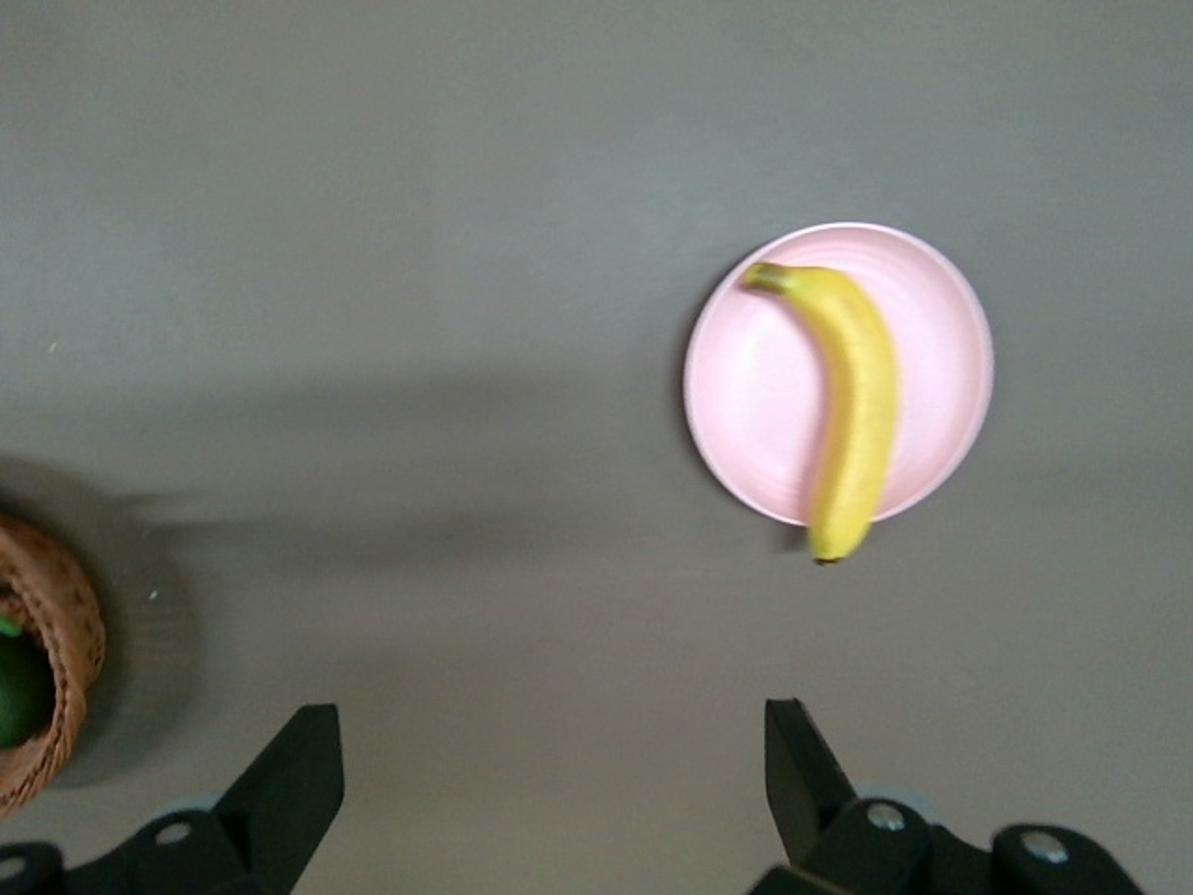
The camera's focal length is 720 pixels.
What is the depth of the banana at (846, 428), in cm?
44.6
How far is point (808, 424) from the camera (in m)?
0.49
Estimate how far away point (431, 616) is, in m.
0.51
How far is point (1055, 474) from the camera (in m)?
0.50
